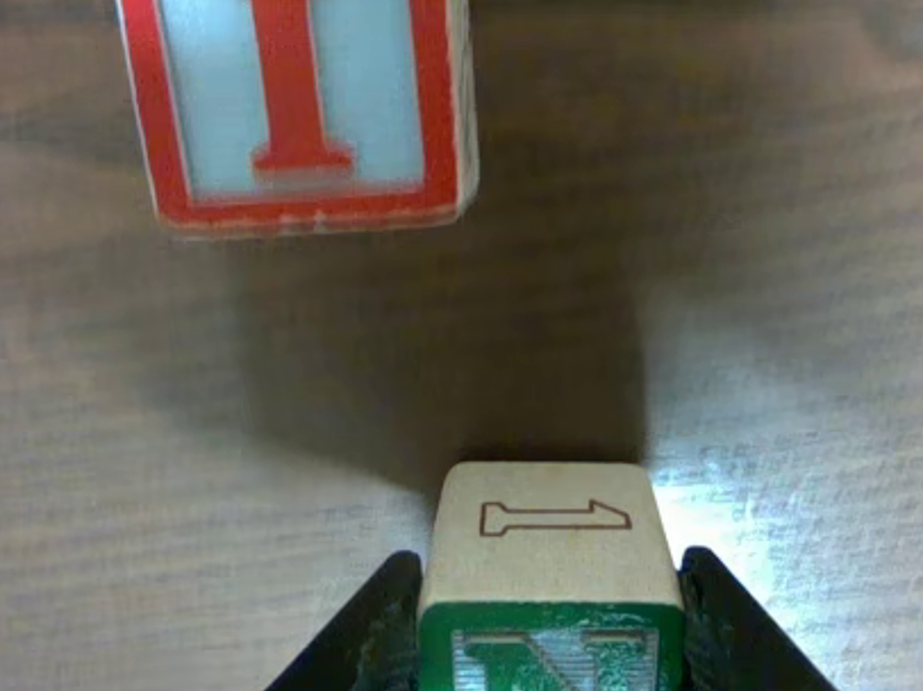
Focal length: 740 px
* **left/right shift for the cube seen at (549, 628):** right: 0.2 cm
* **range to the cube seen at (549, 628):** 7.8 cm
